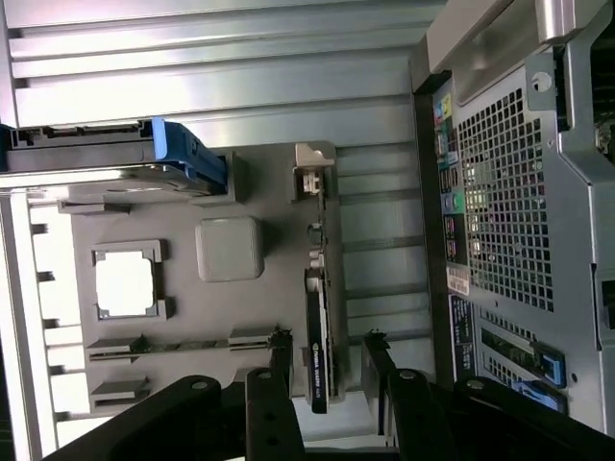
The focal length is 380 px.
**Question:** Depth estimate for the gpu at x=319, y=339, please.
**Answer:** Maybe 23.7 centimetres.

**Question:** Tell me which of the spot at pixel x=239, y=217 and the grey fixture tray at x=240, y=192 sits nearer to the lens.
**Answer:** The spot at pixel x=239, y=217 is closer to the camera.

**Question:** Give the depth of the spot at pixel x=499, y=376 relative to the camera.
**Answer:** Looks like 27.2 centimetres.

